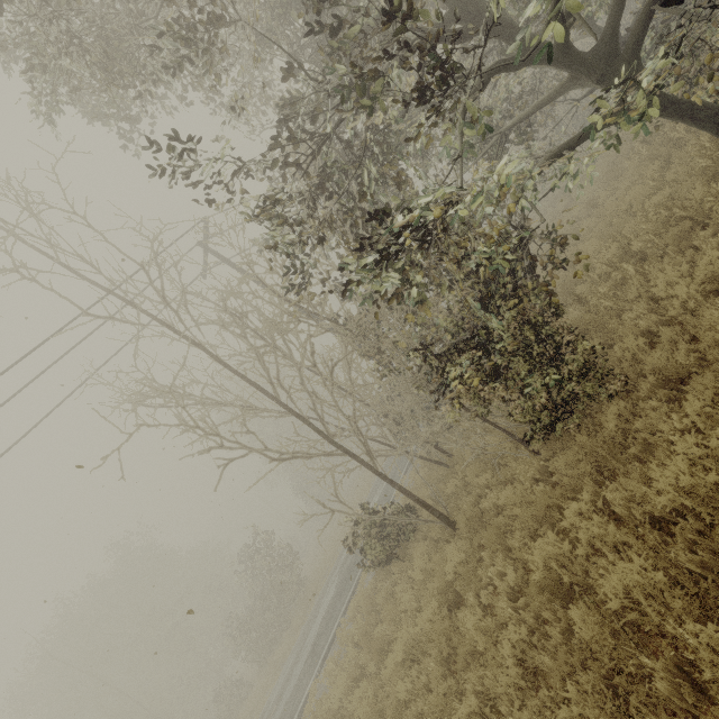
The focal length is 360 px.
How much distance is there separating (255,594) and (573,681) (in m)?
26.0

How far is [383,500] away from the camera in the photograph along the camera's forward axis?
1769 centimetres

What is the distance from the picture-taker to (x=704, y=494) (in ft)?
12.2

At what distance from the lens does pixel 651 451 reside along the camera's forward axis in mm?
5027

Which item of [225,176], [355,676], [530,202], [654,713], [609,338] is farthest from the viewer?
[355,676]

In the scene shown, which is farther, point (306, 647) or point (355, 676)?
point (306, 647)

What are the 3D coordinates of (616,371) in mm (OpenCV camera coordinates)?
(4468, 205, 6258)

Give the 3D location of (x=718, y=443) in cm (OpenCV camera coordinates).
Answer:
(371, 86, 371)

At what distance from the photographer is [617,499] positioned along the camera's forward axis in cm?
434

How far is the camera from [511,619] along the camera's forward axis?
538 centimetres

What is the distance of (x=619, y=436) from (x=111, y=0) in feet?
34.4

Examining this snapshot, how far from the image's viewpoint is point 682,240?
6637 mm

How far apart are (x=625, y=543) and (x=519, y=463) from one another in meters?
2.77

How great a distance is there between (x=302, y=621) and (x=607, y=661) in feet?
70.5

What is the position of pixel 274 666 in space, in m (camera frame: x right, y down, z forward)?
(-4.60, 16.65, 19.48)

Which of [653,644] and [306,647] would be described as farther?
[306,647]

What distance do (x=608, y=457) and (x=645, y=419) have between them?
736 mm

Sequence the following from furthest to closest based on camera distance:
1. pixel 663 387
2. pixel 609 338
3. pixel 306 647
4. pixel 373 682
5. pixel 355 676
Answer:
1. pixel 306 647
2. pixel 355 676
3. pixel 373 682
4. pixel 609 338
5. pixel 663 387

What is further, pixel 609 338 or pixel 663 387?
pixel 609 338

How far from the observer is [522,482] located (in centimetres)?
745

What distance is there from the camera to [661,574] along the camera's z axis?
11.3ft

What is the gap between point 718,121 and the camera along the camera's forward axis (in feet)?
20.2

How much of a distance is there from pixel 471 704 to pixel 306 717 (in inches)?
370
